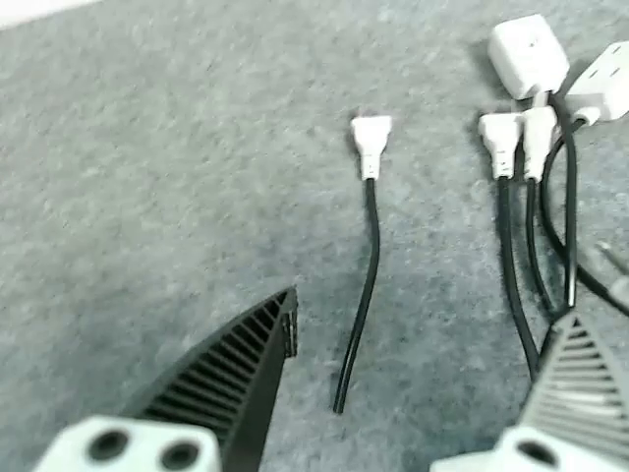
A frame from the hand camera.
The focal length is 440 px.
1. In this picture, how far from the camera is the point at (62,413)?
24.5 cm
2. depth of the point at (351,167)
28.1 cm
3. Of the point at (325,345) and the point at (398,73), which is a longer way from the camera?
the point at (398,73)
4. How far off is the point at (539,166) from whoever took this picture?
24.7 cm
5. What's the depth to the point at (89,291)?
27.6 cm
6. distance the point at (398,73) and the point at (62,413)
29.5 cm
